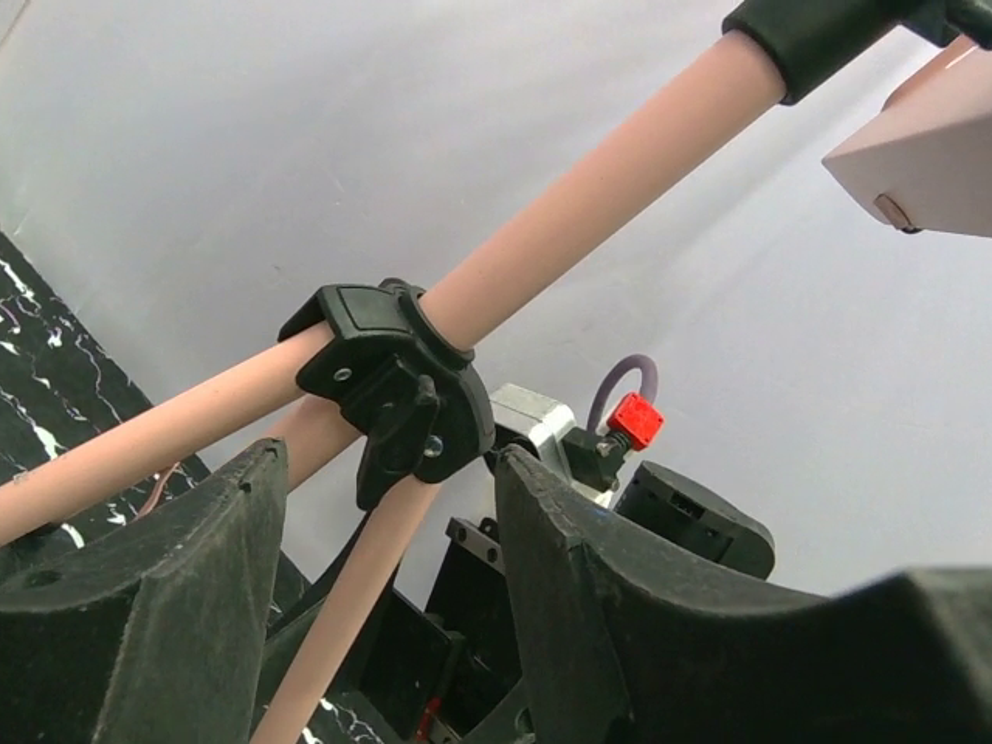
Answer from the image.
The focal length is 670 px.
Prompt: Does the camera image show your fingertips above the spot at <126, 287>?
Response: No

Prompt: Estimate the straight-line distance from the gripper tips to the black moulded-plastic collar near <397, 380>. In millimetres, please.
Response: ~22 mm

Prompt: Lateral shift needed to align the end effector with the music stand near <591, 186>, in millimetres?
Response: Right 48 mm

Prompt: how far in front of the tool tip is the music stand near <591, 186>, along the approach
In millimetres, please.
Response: ~55 mm

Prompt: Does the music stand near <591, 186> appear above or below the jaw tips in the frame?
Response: Above

